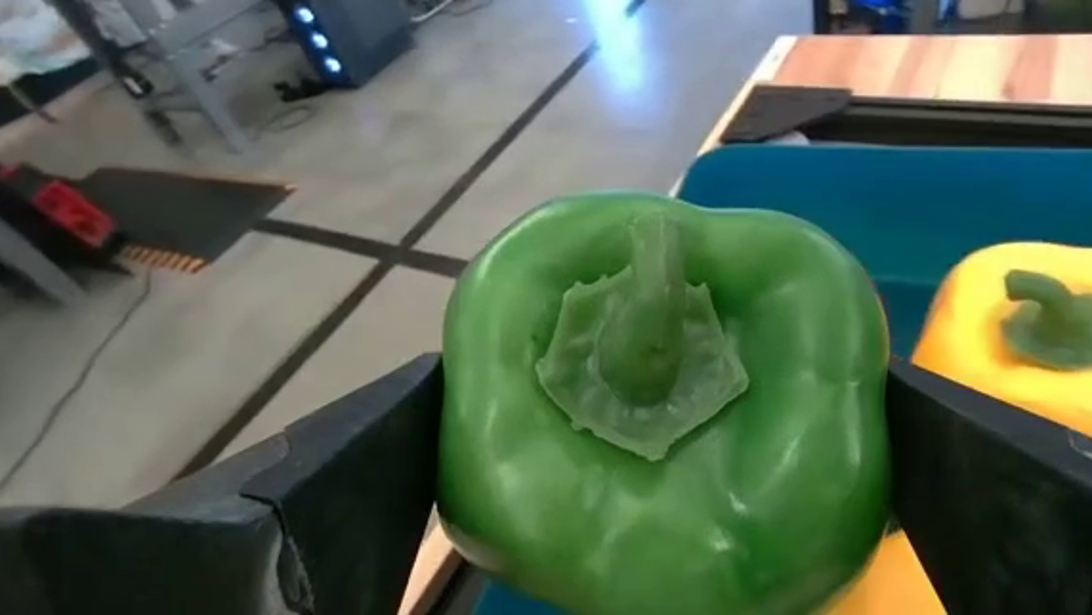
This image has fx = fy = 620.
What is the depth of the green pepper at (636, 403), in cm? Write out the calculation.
Actual span ≈ 6.3 cm
Edges: (445, 403), (882, 403)
Apparent span = 882 - 445 = 437 px
Distance = focal length · actual span / apparent span = 620 · 6.3 / 437 = 8.9 cm
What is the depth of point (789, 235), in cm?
9.6
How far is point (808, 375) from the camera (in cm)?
8.7
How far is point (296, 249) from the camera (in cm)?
205.4
